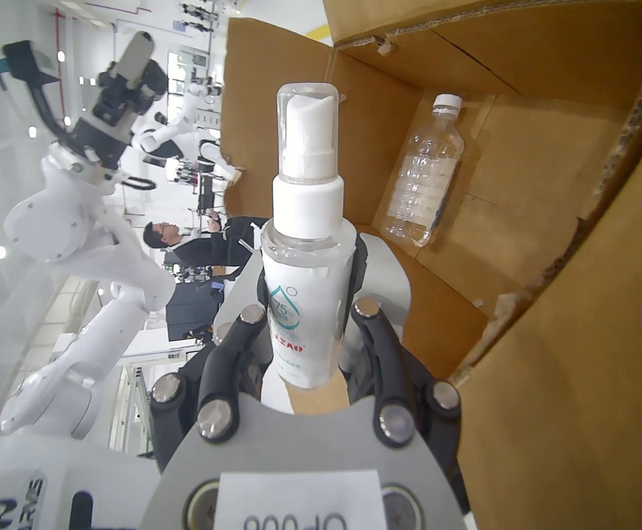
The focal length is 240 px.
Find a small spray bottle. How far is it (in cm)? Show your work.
Position in the image: (308, 240)
Edge pixels: (263, 230), (355, 240)
Span in the image = √((355 − 263)² + (240 − 230)²) = 93 px
True span ≈ 3.8 cm
Depth = focal length × true span / span in the image = 240 × 3.8 / 93 = 9.8 cm
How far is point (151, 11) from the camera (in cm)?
462.3
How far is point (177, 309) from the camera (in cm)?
513.6
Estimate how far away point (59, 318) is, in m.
4.752
